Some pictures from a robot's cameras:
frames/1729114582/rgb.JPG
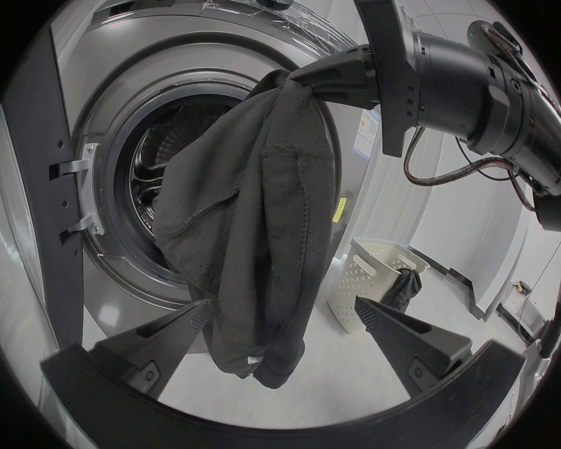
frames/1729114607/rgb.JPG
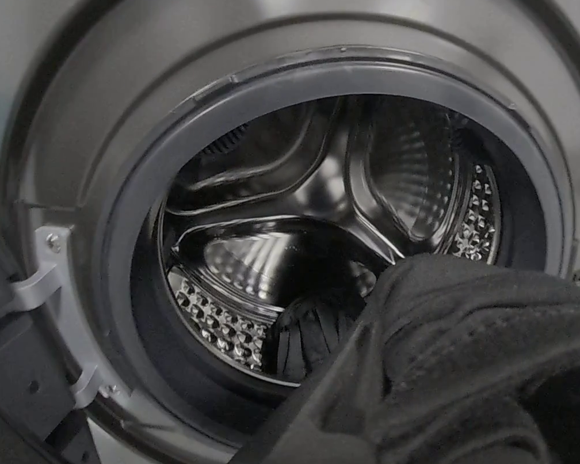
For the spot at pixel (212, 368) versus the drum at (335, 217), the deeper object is the drum at (335, 217).
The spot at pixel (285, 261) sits 20.4 in from the camera.
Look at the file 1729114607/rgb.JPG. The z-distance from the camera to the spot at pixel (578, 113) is 4.9 in.
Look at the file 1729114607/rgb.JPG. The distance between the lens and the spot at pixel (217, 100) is 5.0 in.
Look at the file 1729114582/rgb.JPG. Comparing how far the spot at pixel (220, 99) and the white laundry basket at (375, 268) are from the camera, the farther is the white laundry basket at (375, 268).
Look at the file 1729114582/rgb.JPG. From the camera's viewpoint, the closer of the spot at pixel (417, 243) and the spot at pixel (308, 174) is the spot at pixel (308, 174).
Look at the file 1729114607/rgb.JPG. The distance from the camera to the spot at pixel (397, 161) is 16.9 in.
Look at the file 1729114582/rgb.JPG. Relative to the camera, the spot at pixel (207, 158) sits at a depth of 3.8 in.
